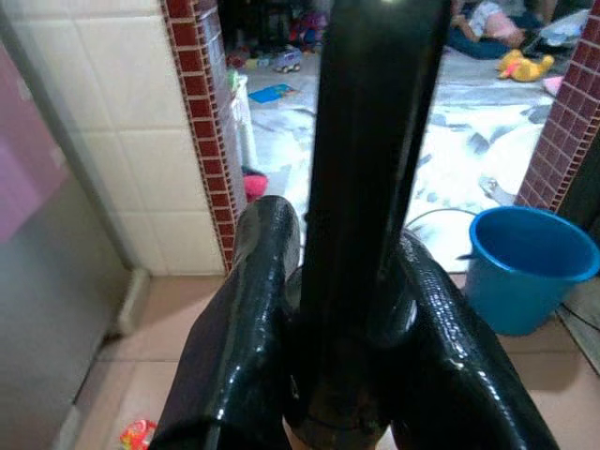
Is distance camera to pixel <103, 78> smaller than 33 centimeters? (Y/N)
N
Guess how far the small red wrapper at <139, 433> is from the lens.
approximately 81.9 centimeters
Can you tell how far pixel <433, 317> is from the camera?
approximately 6.1 centimeters
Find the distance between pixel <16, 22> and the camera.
approximately 71.2 centimeters
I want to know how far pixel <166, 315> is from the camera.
approximately 105.0 centimeters
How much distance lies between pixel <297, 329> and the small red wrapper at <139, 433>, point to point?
approximately 94.0 centimeters
